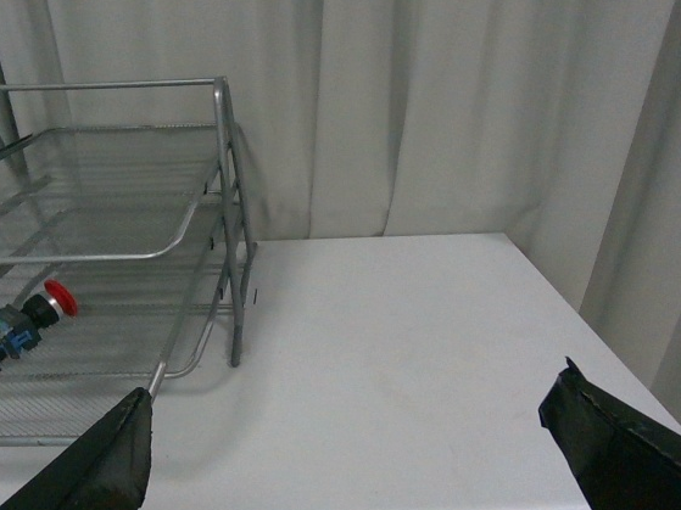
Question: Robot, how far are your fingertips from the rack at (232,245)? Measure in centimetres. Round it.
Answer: That's about 42 centimetres.

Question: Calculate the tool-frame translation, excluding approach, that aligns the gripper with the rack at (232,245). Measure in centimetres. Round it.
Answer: The sideways and vertical offset from the gripper's axis to the rack at (232,245) is 7 centimetres to the left and 15 centimetres down.

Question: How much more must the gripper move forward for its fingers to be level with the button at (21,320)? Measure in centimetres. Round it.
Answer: Around 24 centimetres to go.

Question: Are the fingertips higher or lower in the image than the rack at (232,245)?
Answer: The fingertips are lower in the image.

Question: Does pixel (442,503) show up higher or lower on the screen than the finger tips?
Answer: Pixel (442,503) is lower in the image.

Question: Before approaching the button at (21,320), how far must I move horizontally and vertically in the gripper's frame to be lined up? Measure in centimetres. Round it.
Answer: Move 22 centimetres to the left and 15 centimetres down.

